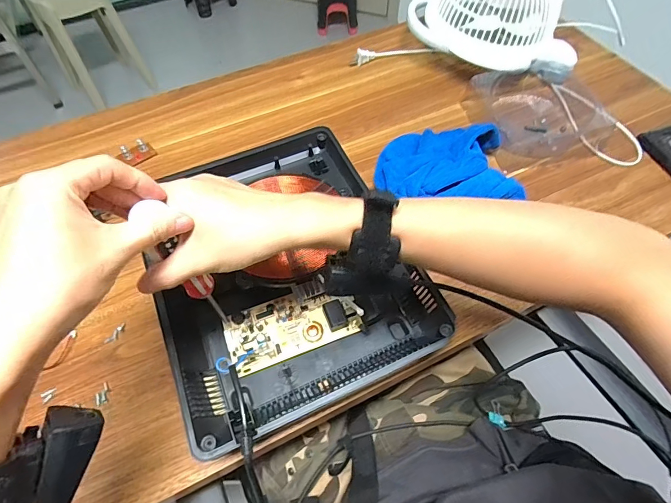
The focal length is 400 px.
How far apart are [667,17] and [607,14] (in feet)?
0.546

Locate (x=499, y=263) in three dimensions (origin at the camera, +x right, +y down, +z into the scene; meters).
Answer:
(0.115, 0.008, 0.279)

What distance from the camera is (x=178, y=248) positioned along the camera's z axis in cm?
29.8

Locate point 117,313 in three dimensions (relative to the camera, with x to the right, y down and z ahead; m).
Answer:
(-0.260, 0.074, 0.474)

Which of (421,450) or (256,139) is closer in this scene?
(421,450)

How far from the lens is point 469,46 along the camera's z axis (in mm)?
673

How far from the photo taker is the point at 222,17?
242.0 centimetres

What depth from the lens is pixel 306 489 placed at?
1.568 feet

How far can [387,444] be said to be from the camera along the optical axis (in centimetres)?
50.6

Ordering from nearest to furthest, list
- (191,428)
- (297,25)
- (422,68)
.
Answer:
1. (191,428)
2. (422,68)
3. (297,25)

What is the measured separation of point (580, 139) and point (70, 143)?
807 mm

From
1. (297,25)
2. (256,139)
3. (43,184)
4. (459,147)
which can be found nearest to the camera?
(43,184)

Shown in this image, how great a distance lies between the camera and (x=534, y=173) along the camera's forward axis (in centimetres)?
59.2

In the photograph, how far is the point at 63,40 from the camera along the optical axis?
5.248 ft

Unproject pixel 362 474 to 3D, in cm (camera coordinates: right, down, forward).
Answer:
(3.2, 26.3, 46.8)

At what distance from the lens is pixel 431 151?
0.563 meters

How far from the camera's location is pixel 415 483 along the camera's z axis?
44.5cm

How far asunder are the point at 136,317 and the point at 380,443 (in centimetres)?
34.0

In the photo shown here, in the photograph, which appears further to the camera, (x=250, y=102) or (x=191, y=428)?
(x=250, y=102)

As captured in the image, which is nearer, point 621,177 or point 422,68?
point 621,177

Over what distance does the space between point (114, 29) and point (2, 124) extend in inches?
27.32

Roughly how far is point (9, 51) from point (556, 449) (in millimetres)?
2266

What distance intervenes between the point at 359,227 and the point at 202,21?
2.707 metres
